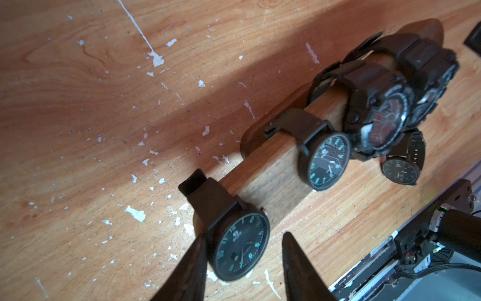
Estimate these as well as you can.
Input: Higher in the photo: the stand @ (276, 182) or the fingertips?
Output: the stand @ (276, 182)
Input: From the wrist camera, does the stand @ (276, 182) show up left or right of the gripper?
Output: right
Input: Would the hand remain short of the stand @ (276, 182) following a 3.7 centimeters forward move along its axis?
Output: no
